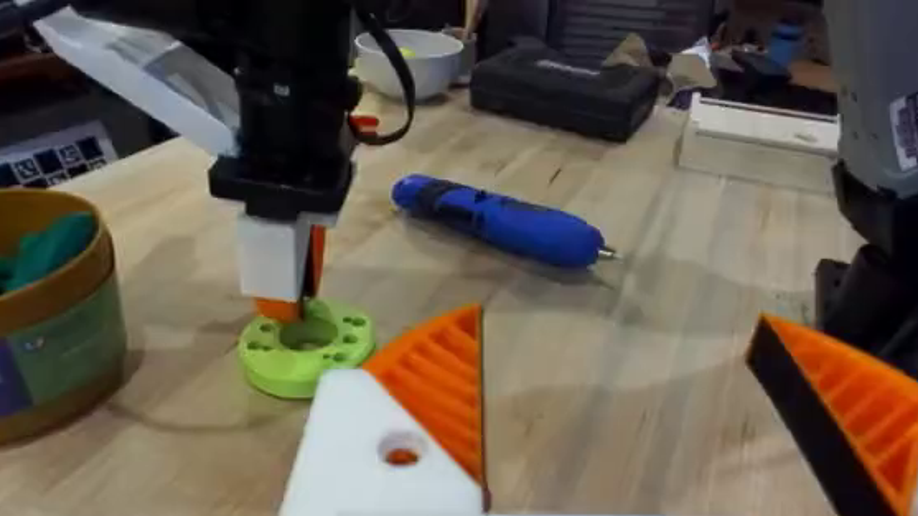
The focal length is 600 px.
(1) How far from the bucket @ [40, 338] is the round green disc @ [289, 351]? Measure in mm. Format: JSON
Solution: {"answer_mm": 130}
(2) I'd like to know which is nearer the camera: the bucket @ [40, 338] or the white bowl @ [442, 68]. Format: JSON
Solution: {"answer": "bucket"}
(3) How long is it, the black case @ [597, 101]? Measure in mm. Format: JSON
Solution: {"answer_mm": 247}
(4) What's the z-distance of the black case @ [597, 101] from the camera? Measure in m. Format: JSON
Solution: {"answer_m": 0.757}
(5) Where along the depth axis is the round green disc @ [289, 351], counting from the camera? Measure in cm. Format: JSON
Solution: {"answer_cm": 38.7}
